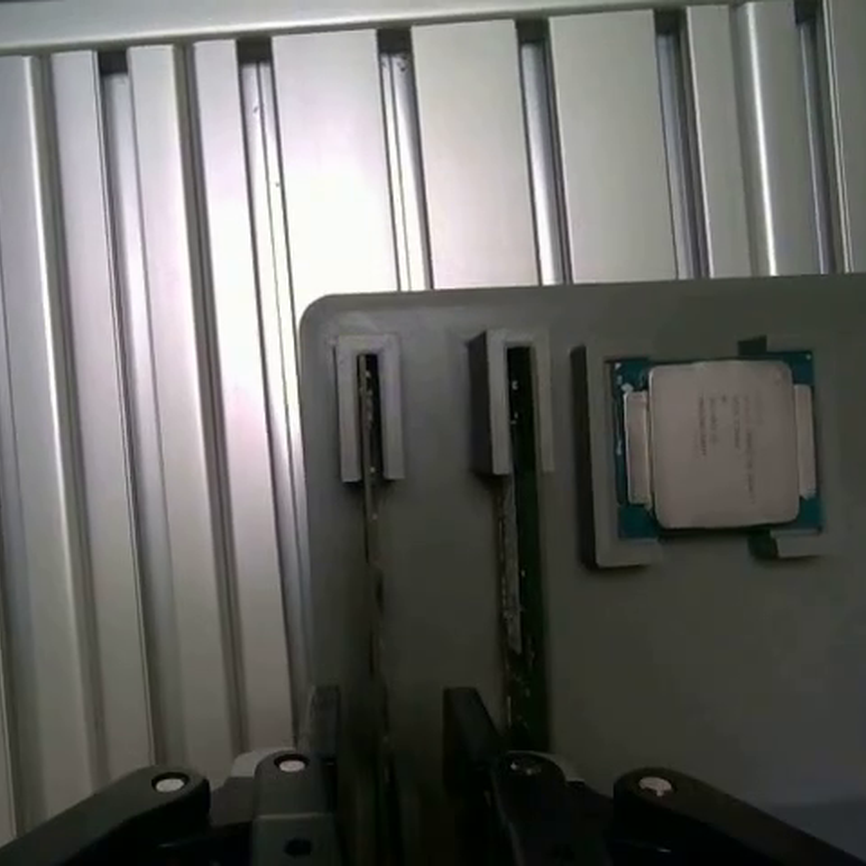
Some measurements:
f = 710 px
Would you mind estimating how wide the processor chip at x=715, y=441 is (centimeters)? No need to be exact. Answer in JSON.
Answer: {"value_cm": 4}
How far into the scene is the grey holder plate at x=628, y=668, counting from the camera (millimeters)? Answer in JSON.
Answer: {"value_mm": 191}
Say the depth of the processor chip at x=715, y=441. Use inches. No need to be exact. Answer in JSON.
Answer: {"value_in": 7}
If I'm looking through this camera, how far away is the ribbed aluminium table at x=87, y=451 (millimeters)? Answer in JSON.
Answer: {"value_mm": 199}
